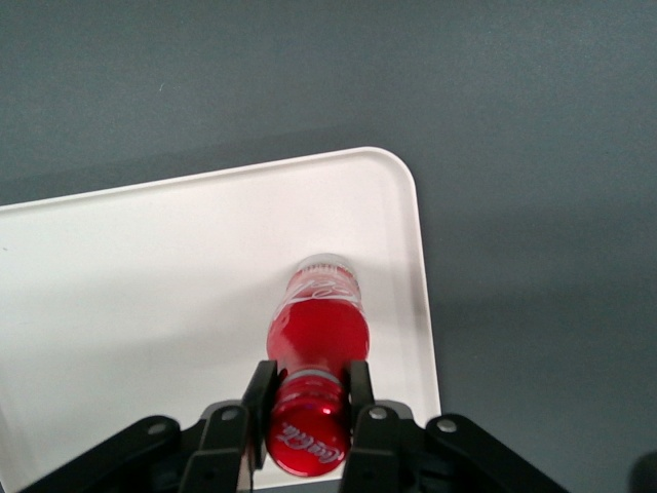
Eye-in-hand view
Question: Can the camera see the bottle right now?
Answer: yes

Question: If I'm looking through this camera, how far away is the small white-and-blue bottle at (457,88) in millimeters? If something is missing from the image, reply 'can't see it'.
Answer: can't see it

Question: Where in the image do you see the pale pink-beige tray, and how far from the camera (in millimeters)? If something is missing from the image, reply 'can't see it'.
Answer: (154,267), 299 millimeters

